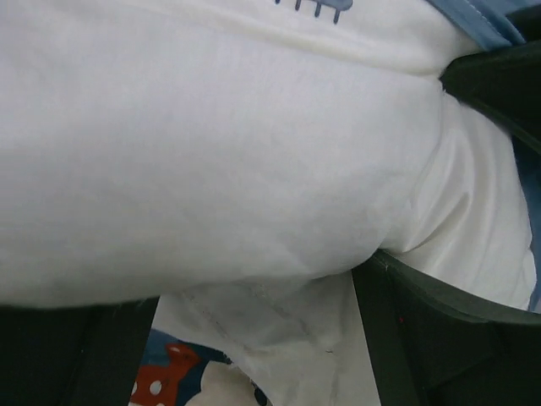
How far from the camera would you say the surface at <452, 60> is in cm? Just the number.
11.6
Along the viewing direction, how far away is the surface at <155, 164> in cm? Just the number.
7.6
depth from camera for the surface at <349, 92>
(in cm) Just the number.
9.6
I'd like the distance from the camera to the surface at <433, 205>. (in cm) Just the number.
11.7
camera to the surface at <37, 117> distance pls
(in cm) Just the number.
6.8
How far from the camera would you say the surface at <116, 331> is in cm? Just the number.
10.1
What distance is the surface at <78, 90> from the camera at in cm? Just the number.
7.1
